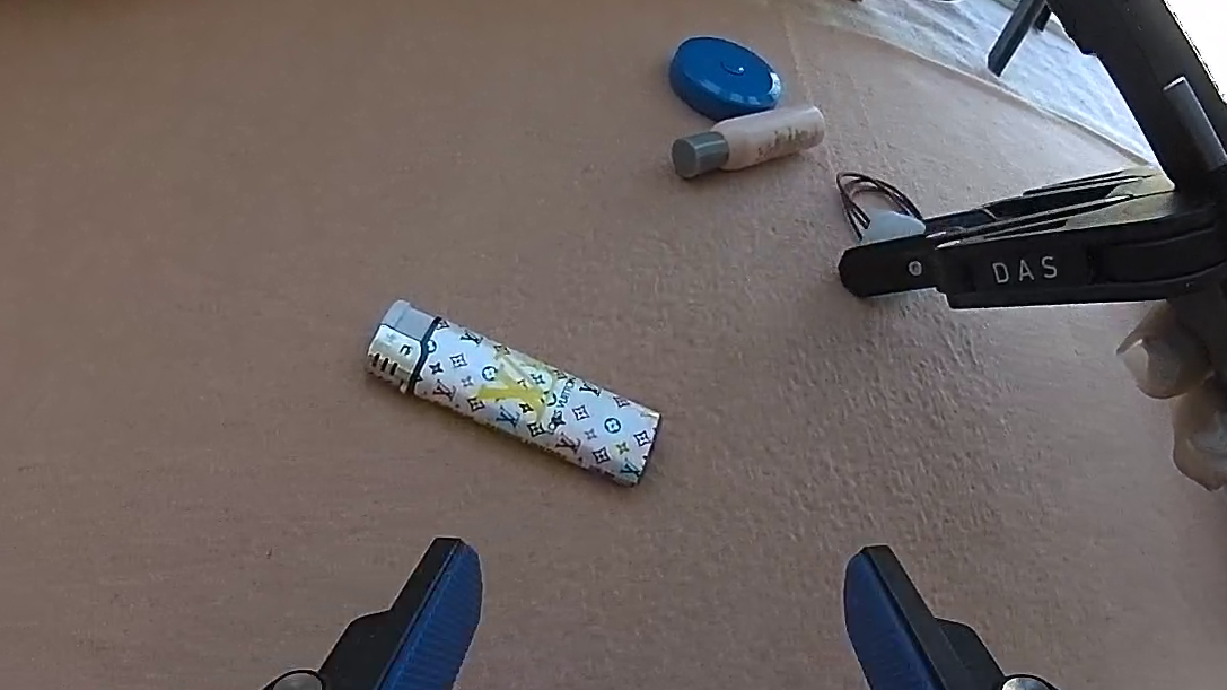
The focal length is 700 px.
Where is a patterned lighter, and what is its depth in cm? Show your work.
Pixel: (430, 358)
Edges: (375, 334), (649, 453)
Span in pixels = √((649 − 375)² + (453 − 334)²) = 299 px
Real span ≈ 8.1 cm
Distance = focal length × real span ÷ span in pixels = 700 × 8.1 ÷ 299 = 19.0 cm
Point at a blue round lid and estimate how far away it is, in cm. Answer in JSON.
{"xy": [718, 78], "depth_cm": 27.6}
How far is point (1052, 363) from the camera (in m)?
0.280
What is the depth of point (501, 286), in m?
0.207
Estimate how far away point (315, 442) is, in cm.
16.6
